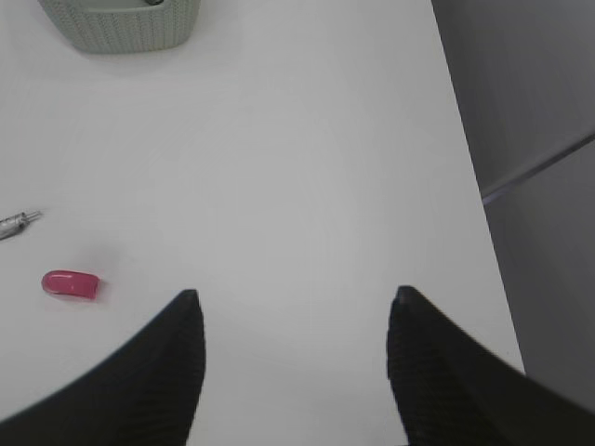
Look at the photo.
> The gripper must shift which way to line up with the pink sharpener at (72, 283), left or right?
Pretty sure it's left.
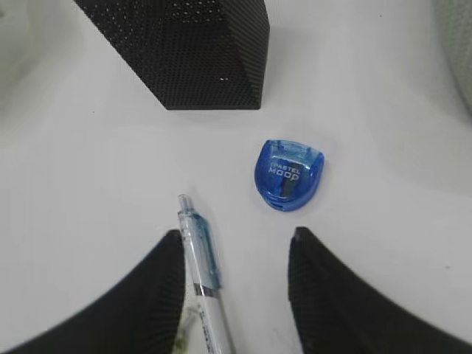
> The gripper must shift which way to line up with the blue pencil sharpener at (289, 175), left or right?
Pretty sure it's right.
